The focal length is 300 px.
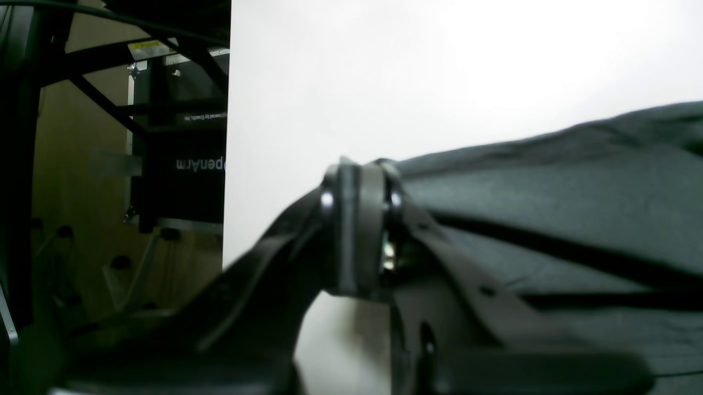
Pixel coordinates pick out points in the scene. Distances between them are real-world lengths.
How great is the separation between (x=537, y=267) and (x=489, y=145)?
0.072 m

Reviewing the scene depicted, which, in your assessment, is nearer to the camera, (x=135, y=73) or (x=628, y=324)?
(x=628, y=324)

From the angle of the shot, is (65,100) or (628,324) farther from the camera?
(65,100)

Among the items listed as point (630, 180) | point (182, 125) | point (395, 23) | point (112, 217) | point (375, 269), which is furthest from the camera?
point (112, 217)

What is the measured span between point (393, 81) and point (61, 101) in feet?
8.734

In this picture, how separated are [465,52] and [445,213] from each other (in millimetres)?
105

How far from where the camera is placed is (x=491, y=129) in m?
0.182

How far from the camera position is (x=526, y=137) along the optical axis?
0.174 meters

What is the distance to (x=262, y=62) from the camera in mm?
253

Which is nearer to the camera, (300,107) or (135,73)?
(300,107)

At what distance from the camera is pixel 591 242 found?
146 mm

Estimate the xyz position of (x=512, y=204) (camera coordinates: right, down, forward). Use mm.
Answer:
(81, 2, 156)

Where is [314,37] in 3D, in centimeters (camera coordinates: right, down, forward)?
(-3.3, -12.7, 23.2)

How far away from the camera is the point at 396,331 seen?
205mm

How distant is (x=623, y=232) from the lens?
14.2 centimetres

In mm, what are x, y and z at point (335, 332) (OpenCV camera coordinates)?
(-17, 100, 226)

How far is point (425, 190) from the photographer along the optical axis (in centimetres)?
16.5

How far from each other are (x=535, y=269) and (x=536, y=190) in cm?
4.1

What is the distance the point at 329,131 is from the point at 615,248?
7.29 inches

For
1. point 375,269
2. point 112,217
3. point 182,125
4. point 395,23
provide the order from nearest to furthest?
point 375,269 < point 395,23 < point 182,125 < point 112,217

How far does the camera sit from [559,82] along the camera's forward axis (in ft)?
0.549

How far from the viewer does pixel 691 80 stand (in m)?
0.146

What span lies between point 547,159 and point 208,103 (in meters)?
0.707
